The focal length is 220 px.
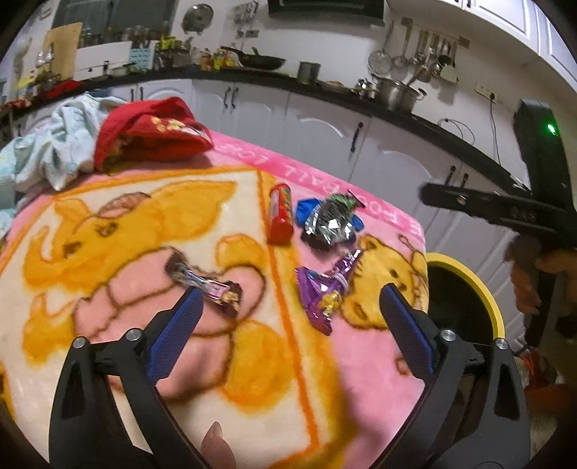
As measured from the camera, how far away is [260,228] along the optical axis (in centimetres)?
26.5

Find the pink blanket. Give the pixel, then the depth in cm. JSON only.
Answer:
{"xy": [364, 375], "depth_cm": 14.4}

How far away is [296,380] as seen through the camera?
5.29 inches

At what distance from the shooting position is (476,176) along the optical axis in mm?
571

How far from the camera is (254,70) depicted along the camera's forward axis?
3.390 ft

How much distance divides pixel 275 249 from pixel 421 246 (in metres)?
0.25

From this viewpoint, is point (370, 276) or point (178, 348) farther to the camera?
point (370, 276)

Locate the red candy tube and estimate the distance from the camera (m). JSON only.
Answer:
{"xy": [280, 212], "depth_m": 0.243}

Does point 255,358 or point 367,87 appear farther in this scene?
point 367,87

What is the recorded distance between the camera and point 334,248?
0.875ft

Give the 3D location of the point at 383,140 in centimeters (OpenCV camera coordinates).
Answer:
(36.1, -33.8, 74.7)

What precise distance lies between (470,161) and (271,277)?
800 mm

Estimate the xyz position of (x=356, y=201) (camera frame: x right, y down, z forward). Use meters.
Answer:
(0.085, -0.036, 0.269)

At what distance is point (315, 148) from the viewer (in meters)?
0.93

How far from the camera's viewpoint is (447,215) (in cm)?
69.8

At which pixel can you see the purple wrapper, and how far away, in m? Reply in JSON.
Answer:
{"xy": [325, 296], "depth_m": 0.179}

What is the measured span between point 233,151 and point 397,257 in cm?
38.0

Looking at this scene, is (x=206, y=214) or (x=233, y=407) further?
(x=206, y=214)

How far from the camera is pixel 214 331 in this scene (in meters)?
0.15

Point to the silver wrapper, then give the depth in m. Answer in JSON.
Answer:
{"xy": [330, 219], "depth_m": 0.246}

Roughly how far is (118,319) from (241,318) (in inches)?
4.18

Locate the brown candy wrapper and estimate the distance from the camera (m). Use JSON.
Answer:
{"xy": [206, 285], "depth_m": 0.169}
